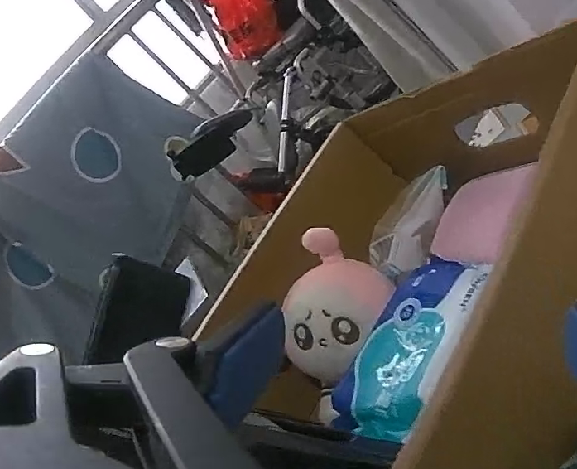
closer one (the spot at pixel (x=88, y=386), the spot at pixel (x=237, y=32)) = the spot at pixel (x=88, y=386)
the spot at pixel (x=559, y=6) camera depth = 1.58 m
range to the spot at pixel (x=110, y=161) = 2.50 m
the spot at pixel (x=88, y=386) ↔ the spot at pixel (x=237, y=32) distance = 2.25 m
the spot at pixel (x=286, y=148) depth value = 1.84 m
